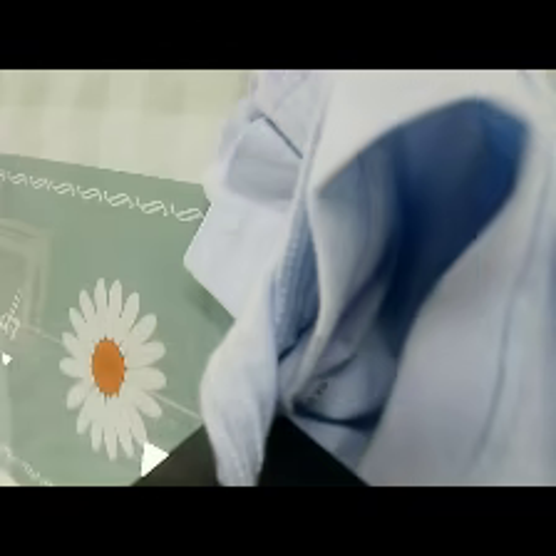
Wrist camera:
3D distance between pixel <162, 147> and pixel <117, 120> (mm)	56
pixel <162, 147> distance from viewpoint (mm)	369
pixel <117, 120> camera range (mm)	401
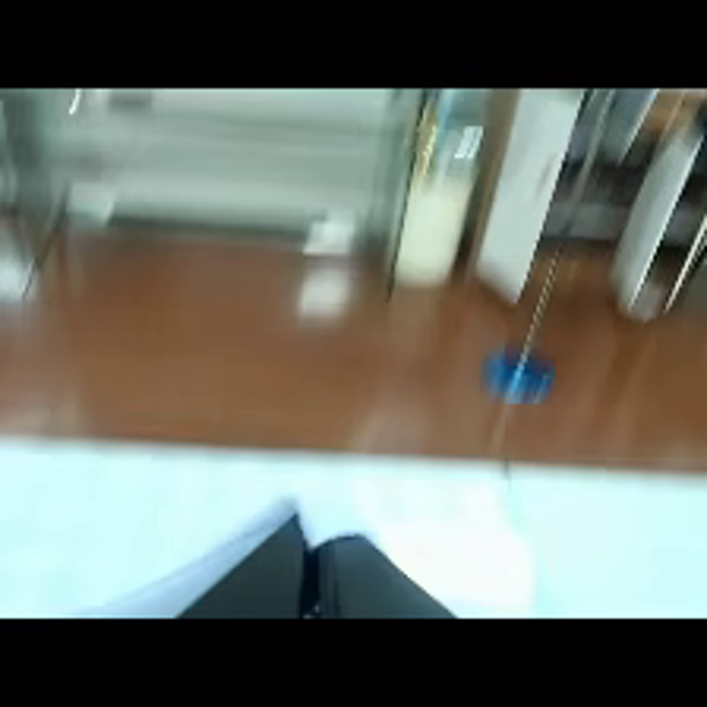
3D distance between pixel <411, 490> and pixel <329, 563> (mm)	812
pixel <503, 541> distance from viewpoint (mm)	910
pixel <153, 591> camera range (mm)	816
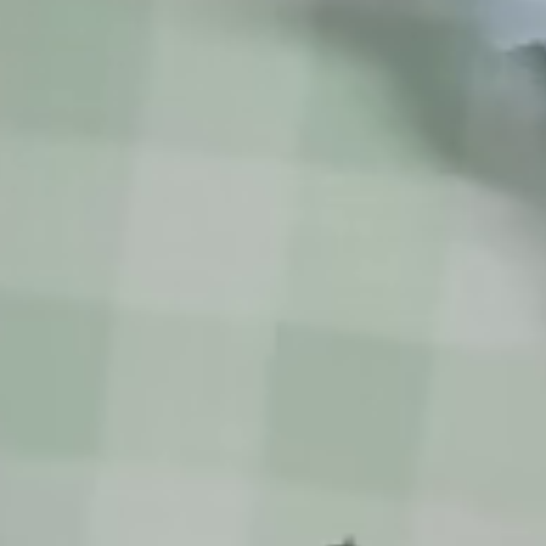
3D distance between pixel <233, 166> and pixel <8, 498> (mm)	102
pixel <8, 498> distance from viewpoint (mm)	323
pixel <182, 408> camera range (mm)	326
